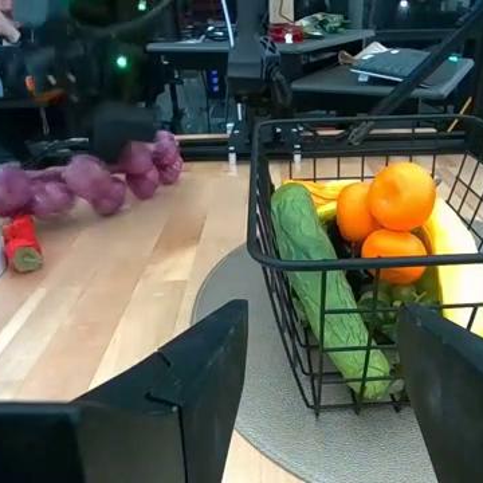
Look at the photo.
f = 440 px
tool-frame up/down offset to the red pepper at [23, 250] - Down 0.091 m.
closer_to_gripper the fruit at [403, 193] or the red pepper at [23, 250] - The fruit.
